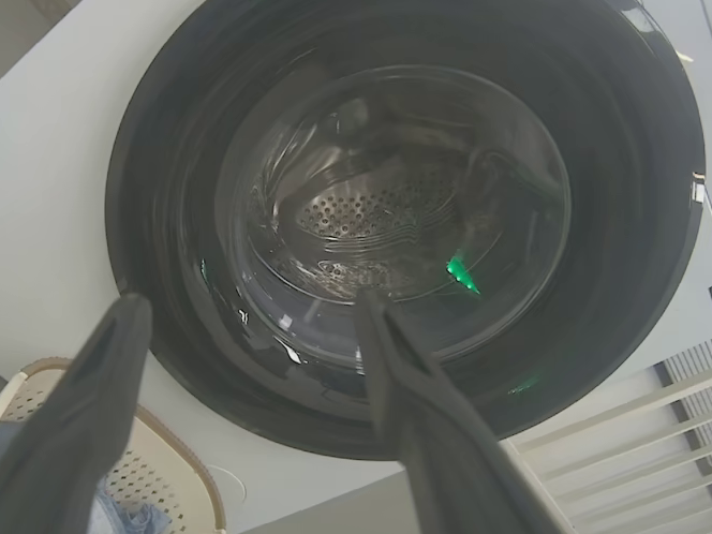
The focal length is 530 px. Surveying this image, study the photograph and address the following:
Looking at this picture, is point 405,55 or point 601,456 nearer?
point 405,55

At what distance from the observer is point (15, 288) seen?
458 mm

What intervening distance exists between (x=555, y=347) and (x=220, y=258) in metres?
0.305

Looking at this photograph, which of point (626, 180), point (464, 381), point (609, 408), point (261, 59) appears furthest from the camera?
point (609, 408)

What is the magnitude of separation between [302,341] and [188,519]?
0.243m

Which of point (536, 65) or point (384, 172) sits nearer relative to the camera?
point (536, 65)

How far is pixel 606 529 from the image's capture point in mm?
1958

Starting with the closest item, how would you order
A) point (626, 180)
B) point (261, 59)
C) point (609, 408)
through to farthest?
1. point (261, 59)
2. point (626, 180)
3. point (609, 408)

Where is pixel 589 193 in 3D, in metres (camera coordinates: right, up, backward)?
(0.178, 0.058, -0.442)

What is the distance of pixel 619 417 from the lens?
1675 millimetres

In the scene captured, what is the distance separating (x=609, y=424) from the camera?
5.562 feet

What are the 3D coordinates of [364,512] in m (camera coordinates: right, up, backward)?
(0.011, -0.507, -1.175)

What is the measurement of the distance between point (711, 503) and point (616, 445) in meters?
0.441

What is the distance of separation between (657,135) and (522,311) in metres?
0.181

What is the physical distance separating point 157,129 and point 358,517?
3.302ft

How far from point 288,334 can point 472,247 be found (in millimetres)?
190

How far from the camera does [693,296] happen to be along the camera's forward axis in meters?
0.540

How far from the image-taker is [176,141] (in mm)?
367

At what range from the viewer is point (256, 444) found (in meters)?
0.612

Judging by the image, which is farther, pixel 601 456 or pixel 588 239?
pixel 601 456

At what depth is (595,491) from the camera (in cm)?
183.3

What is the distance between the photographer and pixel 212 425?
0.587m

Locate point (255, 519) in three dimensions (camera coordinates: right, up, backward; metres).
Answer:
(-0.130, -0.322, -0.700)
